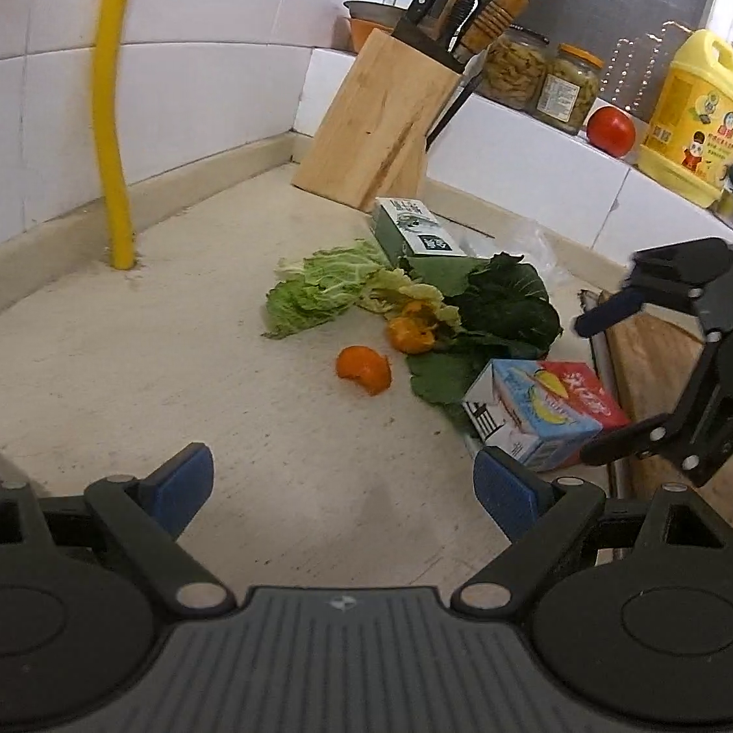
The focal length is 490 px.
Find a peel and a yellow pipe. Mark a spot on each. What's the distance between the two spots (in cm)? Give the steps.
Peel: pixel (364, 367), depth ≈ 31.0 cm
Yellow pipe: pixel (111, 117), depth ≈ 29.2 cm
Gap across the image ≈ 25.2 cm
Depth gap = 31.0 - 29.2 = 1.8 cm
Total distance = √(gap across the image² + depth gap²) = √(25.2² + 1.8²) = 25.3 cm
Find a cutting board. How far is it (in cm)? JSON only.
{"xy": [728, 473], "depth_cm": 30.5}
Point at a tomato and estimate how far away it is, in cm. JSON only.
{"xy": [611, 130], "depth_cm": 51.4}
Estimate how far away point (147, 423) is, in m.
0.246
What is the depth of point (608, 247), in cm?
57.5
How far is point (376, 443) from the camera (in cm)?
28.0
